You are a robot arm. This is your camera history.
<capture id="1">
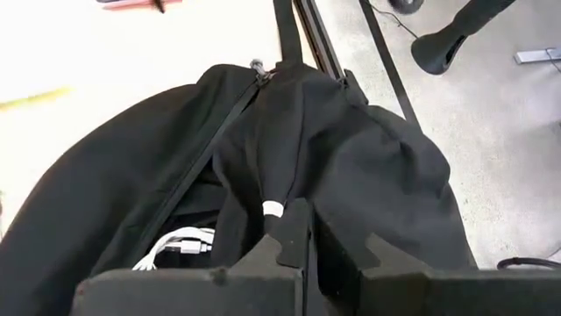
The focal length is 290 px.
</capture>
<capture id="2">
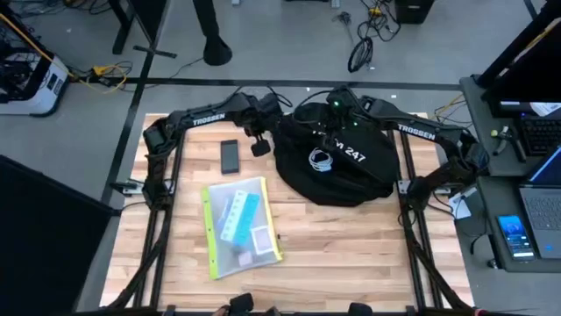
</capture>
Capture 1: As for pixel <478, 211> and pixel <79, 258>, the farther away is pixel <478, 211>.
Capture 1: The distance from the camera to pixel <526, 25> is 6.8 ft.
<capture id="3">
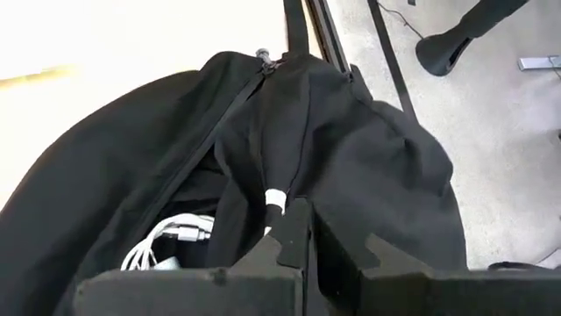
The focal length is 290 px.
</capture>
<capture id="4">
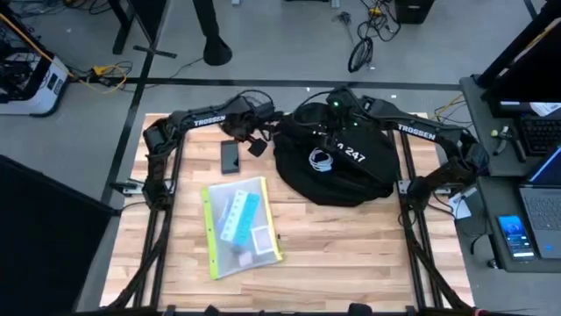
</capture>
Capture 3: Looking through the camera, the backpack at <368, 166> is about 0.7 ft away.
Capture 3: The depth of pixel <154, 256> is 0.8 ft.
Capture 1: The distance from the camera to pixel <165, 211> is 0.7 ft.
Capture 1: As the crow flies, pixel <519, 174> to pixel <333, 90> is 6.4 ft.
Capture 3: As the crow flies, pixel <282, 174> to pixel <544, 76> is 8.7 ft.
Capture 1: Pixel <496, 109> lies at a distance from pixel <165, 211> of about 7.0 ft.
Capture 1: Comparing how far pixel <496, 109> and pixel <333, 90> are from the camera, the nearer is pixel <333, 90>.
